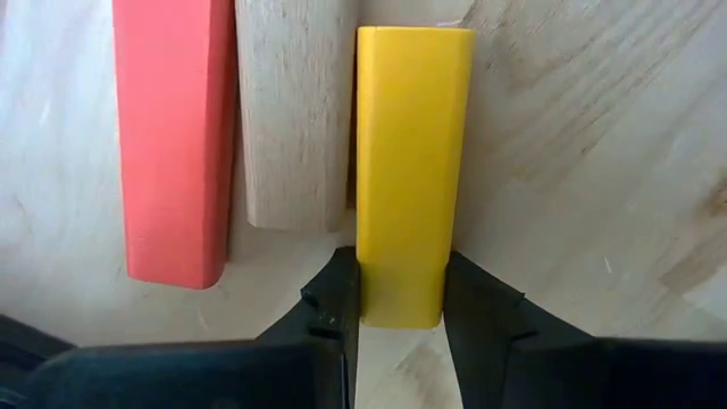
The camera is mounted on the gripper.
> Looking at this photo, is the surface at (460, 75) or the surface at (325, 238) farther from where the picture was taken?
the surface at (325, 238)
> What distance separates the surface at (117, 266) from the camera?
11.1 cm
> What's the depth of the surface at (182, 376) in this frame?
3.5 cm
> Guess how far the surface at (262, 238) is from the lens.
10.6 cm
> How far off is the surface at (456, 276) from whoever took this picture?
8.8 cm
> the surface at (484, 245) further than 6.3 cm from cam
yes
